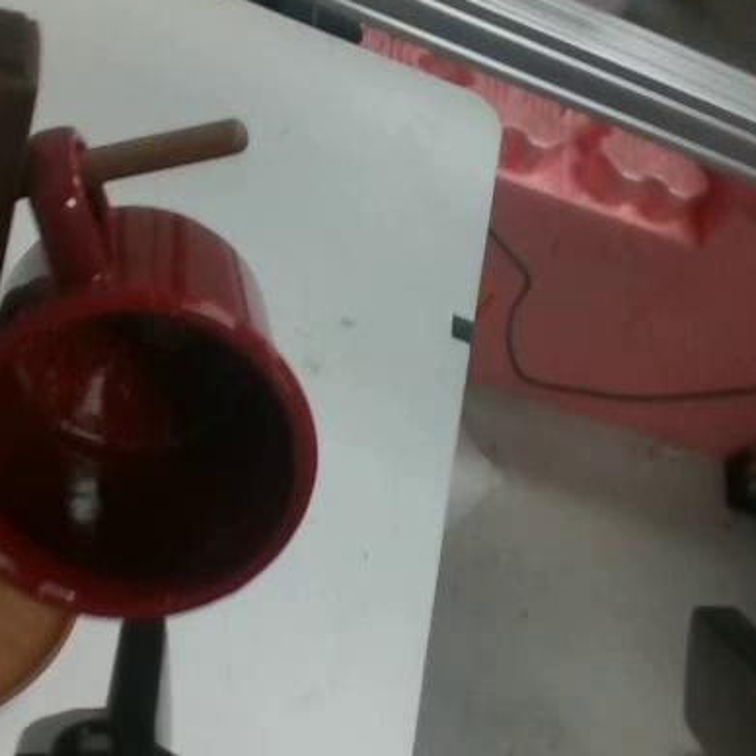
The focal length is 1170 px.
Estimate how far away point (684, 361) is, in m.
1.329
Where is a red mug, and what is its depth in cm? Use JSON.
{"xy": [127, 445], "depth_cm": 40.0}
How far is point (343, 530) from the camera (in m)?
0.604
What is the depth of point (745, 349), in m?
1.297
